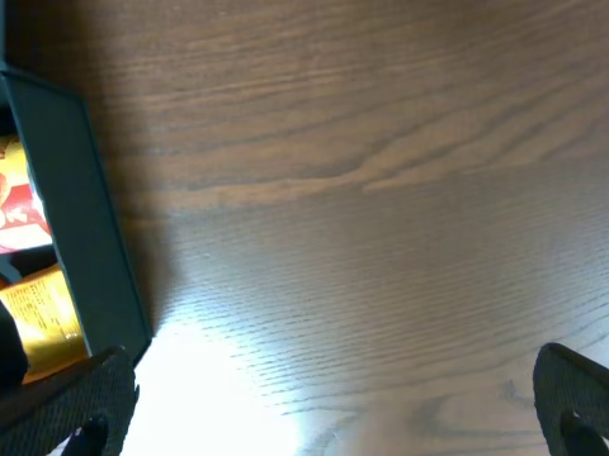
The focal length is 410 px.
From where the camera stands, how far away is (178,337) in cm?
31.3

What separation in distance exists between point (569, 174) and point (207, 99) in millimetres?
288

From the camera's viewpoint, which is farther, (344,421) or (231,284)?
(344,421)

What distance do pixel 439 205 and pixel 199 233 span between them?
0.18 m

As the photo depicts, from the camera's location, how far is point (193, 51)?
0.28 meters

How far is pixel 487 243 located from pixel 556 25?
176 mm

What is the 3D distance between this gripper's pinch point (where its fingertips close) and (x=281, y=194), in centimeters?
21.9

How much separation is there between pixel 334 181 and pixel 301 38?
0.339 feet

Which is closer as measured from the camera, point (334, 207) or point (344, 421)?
point (334, 207)

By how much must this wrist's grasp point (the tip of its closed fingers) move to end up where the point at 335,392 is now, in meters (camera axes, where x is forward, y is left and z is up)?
(0.237, -0.020, -0.098)

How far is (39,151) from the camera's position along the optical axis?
0.21 metres

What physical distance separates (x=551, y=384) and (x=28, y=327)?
26.8cm

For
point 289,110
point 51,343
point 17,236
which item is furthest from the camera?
point 289,110

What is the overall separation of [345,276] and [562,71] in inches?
9.20

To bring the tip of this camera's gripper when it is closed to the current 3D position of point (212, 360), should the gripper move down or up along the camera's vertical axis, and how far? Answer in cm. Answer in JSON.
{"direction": "down", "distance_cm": 6.7}

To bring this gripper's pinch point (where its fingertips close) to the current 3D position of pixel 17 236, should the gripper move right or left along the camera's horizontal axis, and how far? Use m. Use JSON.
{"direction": "left", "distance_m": 0.150}

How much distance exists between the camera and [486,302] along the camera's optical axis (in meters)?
0.33

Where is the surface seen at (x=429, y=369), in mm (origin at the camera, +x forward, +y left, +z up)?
(337, -104, -118)

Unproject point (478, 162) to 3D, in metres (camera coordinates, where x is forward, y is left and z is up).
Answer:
(0.314, -0.136, 0.051)

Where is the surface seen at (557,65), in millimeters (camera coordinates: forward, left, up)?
(307, -197, 127)

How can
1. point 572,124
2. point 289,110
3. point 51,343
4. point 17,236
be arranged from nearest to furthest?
point 17,236 → point 51,343 → point 289,110 → point 572,124

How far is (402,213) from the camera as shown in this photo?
1.032 ft

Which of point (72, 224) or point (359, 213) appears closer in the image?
point (72, 224)

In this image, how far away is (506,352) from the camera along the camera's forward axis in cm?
34.1

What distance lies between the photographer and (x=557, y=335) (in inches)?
13.52

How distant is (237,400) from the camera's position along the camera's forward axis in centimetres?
32.6

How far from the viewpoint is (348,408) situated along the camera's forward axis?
1.101 feet
